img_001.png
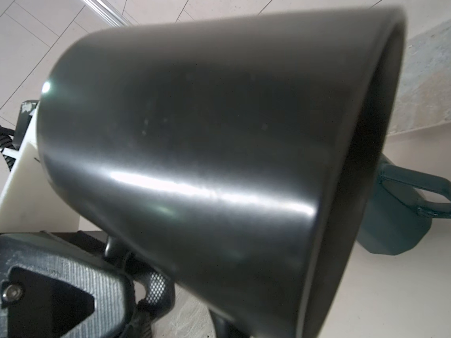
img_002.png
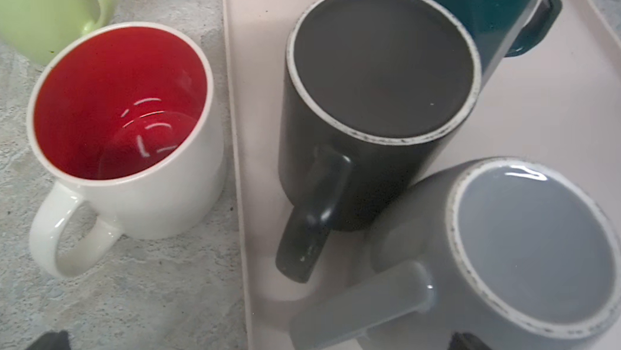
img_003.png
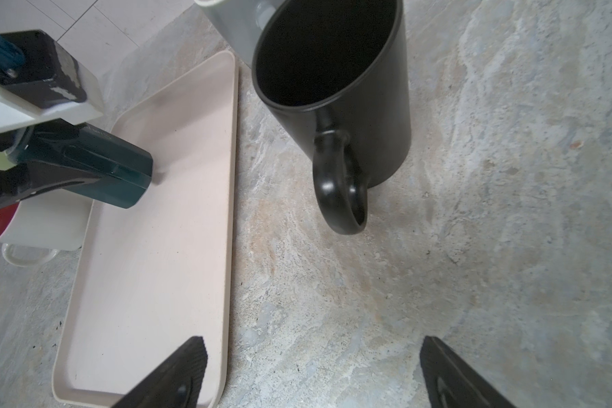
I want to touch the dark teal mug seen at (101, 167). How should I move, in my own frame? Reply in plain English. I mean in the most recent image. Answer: 9.6 inches to the left, 0.6 inches up and 7.6 inches forward to reach the dark teal mug seen at (101, 167).
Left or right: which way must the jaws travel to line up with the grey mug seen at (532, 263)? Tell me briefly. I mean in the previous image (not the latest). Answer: Right, that's it.
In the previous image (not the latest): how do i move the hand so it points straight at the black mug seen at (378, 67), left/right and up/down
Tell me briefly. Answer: About 1.9 inches to the right and 1.3 inches up.
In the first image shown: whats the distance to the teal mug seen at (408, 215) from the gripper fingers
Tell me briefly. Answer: About 10.1 inches.
